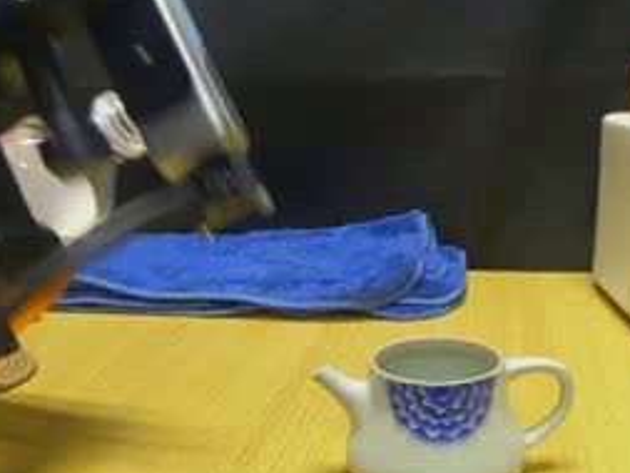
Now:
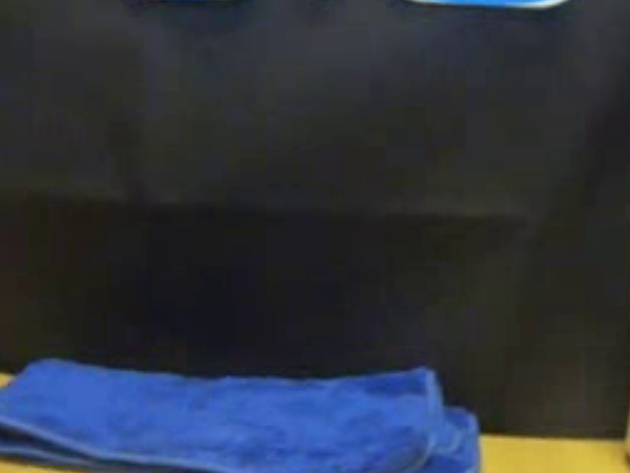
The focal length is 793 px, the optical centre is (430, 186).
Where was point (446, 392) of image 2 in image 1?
[438, 231]
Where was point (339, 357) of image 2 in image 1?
[346, 209]
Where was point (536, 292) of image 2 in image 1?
[509, 145]
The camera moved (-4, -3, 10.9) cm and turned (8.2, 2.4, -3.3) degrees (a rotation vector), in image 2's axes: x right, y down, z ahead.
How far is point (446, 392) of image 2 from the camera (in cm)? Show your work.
Match in image 1: (438, 231)
Lens distortion: too large to triangulate
Estimated depth ≈ 60.3 cm
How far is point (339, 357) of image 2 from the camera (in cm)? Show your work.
Match in image 1: (346, 209)
Lens distortion: too large to triangulate
Estimated depth ≈ 60.6 cm
